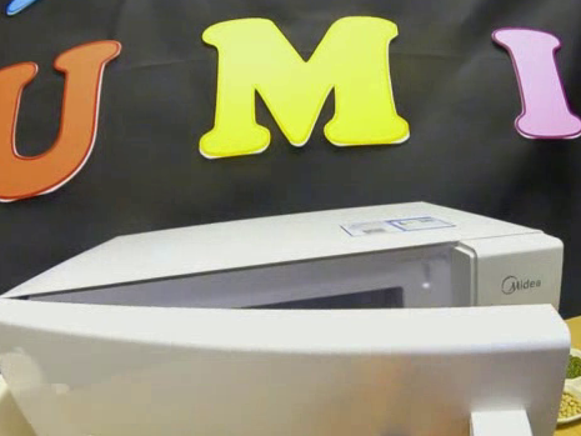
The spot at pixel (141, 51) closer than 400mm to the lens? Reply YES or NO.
NO

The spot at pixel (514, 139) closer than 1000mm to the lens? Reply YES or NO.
YES

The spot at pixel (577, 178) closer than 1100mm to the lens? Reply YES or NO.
YES

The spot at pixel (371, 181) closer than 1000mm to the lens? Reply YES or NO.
YES

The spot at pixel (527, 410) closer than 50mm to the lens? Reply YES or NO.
NO

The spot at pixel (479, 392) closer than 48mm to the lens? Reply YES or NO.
NO

